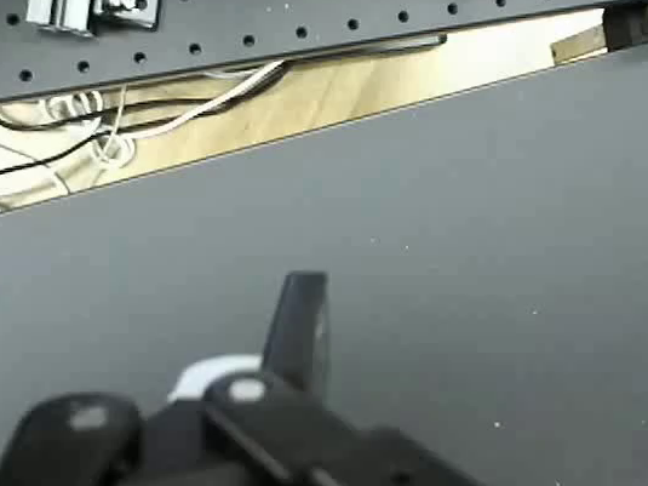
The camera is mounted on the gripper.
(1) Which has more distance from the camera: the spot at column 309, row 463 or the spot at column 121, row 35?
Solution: spot at column 121, row 35
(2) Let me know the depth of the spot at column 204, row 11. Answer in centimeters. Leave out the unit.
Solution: 52.2
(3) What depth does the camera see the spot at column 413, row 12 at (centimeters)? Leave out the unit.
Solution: 53.8
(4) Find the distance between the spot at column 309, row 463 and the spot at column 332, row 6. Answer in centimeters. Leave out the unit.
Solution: 46.5
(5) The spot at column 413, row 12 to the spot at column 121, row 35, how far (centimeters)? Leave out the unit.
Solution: 17.3
